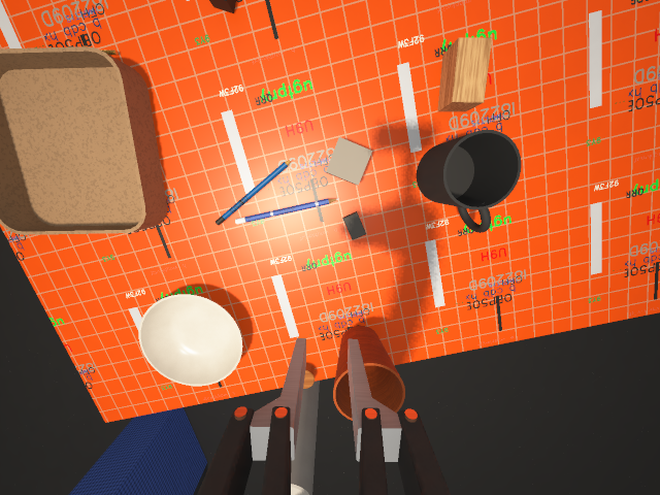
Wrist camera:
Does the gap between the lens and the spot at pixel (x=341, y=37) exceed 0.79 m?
Nope.
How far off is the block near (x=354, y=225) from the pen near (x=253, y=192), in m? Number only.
0.145
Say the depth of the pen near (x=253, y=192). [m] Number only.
0.365
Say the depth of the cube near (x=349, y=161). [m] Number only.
0.321
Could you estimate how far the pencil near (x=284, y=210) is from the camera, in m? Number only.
0.371
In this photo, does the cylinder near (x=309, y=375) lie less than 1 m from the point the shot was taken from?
Yep.
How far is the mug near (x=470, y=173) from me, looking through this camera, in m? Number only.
0.360
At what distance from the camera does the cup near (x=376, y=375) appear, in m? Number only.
0.391
